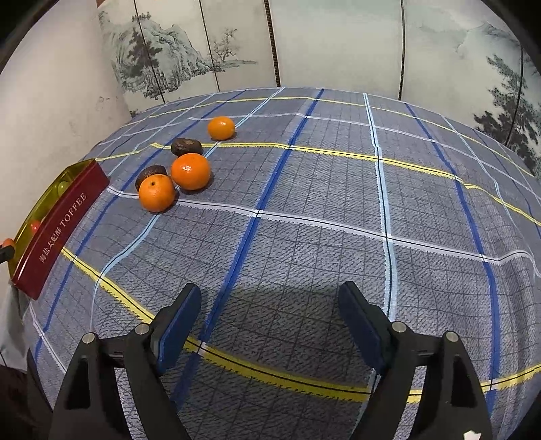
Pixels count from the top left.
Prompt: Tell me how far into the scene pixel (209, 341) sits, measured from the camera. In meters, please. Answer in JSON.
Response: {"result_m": 0.11}

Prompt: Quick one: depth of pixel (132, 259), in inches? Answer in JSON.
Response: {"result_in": 6}

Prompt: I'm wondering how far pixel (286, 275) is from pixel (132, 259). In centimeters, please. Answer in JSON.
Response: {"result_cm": 13}

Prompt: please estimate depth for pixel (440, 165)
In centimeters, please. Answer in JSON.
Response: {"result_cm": 19}

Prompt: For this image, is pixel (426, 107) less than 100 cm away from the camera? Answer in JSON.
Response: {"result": true}

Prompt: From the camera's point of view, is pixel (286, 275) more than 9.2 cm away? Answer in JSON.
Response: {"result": true}

